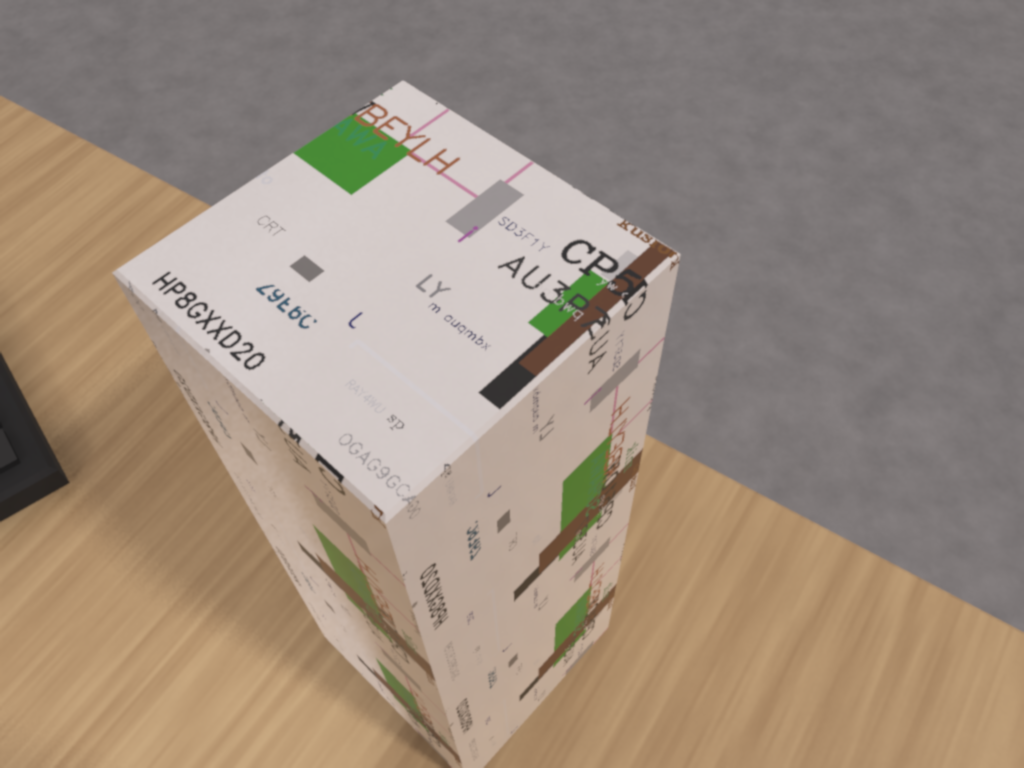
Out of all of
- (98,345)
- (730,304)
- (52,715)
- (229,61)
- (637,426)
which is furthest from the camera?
(229,61)

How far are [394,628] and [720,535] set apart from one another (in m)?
0.173

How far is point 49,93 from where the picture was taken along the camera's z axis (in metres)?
1.843

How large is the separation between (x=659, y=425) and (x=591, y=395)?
123.7cm

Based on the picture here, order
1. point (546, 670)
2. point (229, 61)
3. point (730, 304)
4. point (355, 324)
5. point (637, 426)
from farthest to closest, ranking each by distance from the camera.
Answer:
point (229, 61) → point (730, 304) → point (546, 670) → point (637, 426) → point (355, 324)

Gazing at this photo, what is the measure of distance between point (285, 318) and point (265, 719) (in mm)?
193

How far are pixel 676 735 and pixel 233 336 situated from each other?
209 mm

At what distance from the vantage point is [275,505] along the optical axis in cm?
19.1

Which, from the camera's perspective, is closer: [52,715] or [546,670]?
[546,670]

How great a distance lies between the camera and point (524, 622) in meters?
0.216

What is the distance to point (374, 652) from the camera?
0.766 feet

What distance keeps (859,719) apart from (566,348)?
0.692 feet

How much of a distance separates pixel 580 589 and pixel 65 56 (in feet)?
6.749

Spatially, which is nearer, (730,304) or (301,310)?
(301,310)

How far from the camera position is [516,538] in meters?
0.174

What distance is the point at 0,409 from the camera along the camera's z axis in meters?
0.345

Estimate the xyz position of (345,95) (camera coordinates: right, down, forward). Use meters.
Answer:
(-0.331, -0.574, 1.820)

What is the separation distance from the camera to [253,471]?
18.2 cm

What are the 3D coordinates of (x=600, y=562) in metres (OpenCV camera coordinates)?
(0.023, 0.047, 0.241)

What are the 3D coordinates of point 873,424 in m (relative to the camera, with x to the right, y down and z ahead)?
(0.542, 0.061, 1.370)

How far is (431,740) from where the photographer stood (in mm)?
274

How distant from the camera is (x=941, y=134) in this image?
171.9cm

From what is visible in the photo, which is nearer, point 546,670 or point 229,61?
point 546,670
